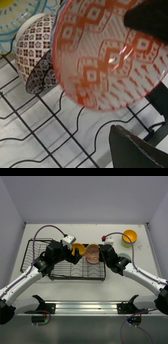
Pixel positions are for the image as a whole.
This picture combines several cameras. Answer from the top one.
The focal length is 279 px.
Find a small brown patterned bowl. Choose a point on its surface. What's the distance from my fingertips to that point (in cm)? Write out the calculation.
Where the fingertips would meet: at (39, 129), depth ≈ 14.8 cm
Small brown patterned bowl: at (37, 53), depth ≈ 29.5 cm
Ahead = object depth - fingertip depth = 29.5 - 14.8 = 14.7 cm
Right of the fingertips ≈ -1.0 cm
Down from the fingertips ≈ -5.7 cm
Straight-line distance = √(ahead² + right² + down²) = √(14.7² + (-1.0)² + (-5.7)²) = 15.8 cm
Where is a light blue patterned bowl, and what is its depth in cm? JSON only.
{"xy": [22, 6], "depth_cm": 39.8}
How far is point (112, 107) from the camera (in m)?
0.24
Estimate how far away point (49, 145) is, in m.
0.37
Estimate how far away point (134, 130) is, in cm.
40.2
